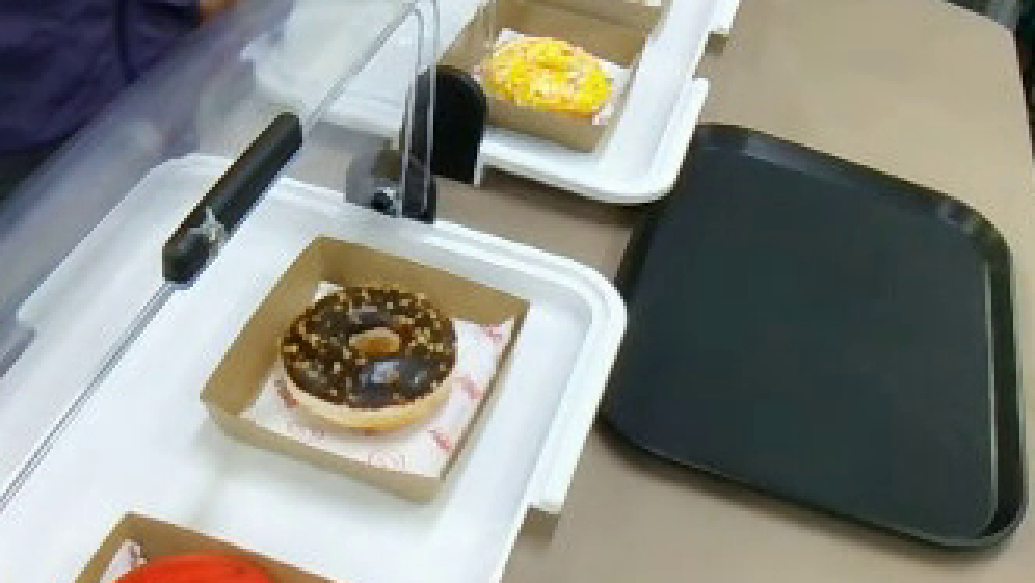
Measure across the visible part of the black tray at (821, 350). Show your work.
Real span ~ 26.9 cm
Edges: (621, 268), (1016, 393)
Apparent span = sqrt((1016 - 621)**2 + (393 - 268)**2) = 414 px
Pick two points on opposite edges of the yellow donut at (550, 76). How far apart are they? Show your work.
Real span ~ 9.2 cm
Edges: (484, 64), (610, 85)
Apparent span = sqrt((610 - 484)**2 + (85 - 64)**2) = 128 px
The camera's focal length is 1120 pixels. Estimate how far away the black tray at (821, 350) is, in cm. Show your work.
Distance from the camera = focal length * real span / apparent span = 1120 * 26.9 / 414 = 72.8 cm
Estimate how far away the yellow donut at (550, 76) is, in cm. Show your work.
Distance from the camera = focal length * real span / apparent span = 1120 * 9.2 / 128 = 80.5 cm
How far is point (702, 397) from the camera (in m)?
0.639
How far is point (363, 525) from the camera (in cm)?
53.6
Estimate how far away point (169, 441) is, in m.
0.551
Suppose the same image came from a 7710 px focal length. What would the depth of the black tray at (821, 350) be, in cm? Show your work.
Distance from the camera = focal length * real span / apparent span = 7710 * 26.9 / 414 = 501.0 cm
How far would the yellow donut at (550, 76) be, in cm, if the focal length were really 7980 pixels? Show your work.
Distance from the camera = focal length * real span / apparent span = 7980 * 9.2 / 128 = 573.6 cm
